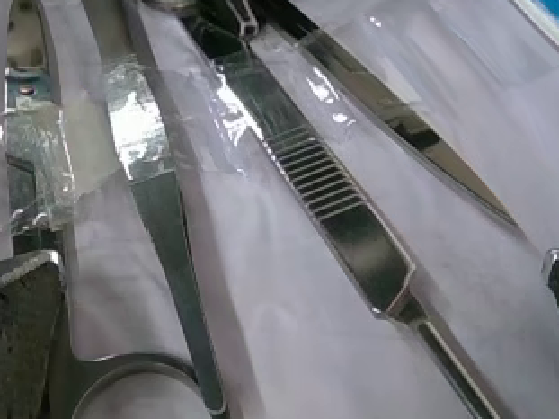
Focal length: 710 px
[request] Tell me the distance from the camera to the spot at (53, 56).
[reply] 148mm.
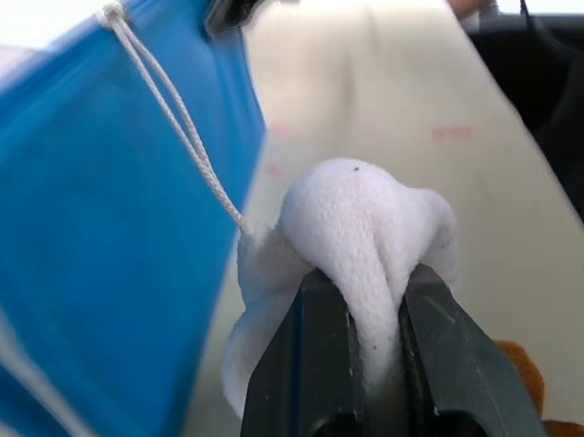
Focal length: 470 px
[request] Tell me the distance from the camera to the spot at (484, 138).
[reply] 231mm.
